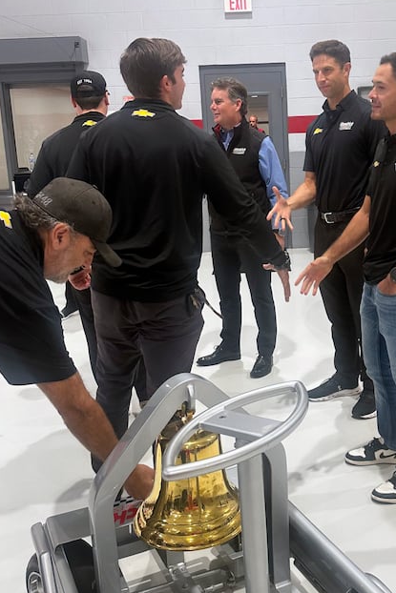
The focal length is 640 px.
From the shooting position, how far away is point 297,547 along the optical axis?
176cm

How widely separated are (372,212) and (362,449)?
43.5 inches

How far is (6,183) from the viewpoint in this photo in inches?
325

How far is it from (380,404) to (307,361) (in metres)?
1.44

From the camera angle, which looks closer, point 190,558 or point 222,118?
point 190,558

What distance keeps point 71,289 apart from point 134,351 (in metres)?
2.32

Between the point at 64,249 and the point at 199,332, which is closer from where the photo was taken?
the point at 64,249

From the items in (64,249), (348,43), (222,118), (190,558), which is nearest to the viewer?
(64,249)

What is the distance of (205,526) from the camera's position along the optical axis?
1.45 metres

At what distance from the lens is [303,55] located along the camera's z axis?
24.3 ft

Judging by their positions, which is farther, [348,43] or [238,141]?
[348,43]

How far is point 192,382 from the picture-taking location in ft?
4.60

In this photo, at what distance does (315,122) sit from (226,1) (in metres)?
4.69

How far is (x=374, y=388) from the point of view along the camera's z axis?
2.99m

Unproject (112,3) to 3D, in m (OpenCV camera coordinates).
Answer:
(-1.00, -3.41, 7.31)

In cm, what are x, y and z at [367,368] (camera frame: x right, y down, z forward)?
(73, 31, 271)

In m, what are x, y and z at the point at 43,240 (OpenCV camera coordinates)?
(-0.38, -0.14, 1.60)

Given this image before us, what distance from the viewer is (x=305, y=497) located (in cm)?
263

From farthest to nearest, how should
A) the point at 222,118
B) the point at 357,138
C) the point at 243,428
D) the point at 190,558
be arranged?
the point at 222,118 > the point at 357,138 > the point at 190,558 > the point at 243,428

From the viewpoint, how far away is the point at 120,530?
6.42 ft

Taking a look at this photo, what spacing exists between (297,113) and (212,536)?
6.93m

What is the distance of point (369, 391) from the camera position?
10.7ft

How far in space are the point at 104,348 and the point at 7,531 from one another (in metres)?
0.83
